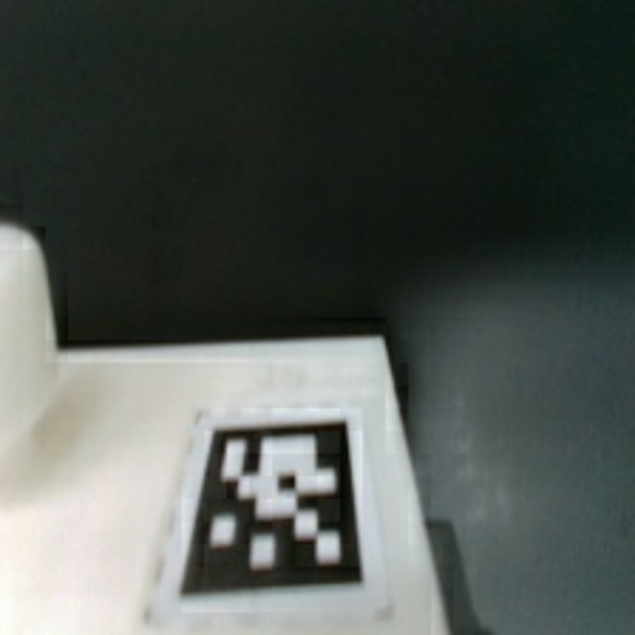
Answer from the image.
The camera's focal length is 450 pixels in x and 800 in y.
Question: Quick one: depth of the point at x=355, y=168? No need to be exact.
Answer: 0.08 meters from the camera.

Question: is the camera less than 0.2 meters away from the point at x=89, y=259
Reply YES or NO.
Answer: YES

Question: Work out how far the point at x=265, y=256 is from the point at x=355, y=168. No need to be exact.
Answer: Somewhere around 0.02 meters.

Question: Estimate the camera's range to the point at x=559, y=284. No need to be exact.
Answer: Its depth is about 0.09 meters.

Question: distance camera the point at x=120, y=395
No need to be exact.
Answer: Close to 0.08 meters.

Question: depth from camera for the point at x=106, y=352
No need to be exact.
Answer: Maybe 0.09 meters.

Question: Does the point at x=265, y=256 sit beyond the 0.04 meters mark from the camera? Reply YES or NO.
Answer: YES

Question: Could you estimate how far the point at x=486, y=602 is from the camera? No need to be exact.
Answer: 0.10 meters or so.

